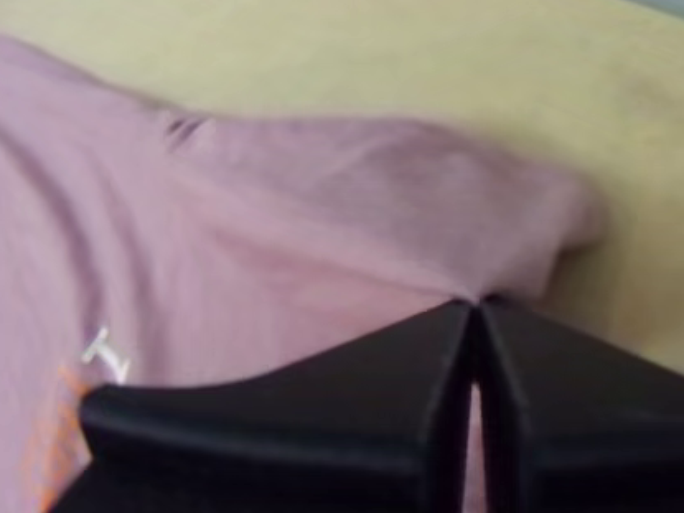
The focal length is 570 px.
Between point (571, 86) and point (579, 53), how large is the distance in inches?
0.58

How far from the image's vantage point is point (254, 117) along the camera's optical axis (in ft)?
0.745

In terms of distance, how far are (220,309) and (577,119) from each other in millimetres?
147

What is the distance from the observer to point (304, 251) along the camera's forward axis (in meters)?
0.195

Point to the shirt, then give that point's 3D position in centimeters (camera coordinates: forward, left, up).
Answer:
[234, 231], at (20.8, 4.0, 0.8)

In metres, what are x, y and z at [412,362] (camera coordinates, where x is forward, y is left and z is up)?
(0.069, -0.008, -0.013)

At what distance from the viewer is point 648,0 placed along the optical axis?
0.802 feet

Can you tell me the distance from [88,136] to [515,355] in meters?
0.256

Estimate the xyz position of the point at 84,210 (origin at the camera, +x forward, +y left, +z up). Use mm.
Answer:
(252, 125, 17)

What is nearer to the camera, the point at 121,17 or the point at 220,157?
the point at 220,157

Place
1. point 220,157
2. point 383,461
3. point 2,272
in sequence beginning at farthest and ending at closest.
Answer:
point 2,272, point 220,157, point 383,461

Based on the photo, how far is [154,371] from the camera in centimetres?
21.3

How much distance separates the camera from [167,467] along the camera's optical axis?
0.046 meters

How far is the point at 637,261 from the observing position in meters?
0.167

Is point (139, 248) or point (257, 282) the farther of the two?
point (139, 248)

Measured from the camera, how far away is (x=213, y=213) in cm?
21.3

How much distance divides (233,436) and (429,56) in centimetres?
19.2

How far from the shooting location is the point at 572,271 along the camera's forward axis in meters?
0.173
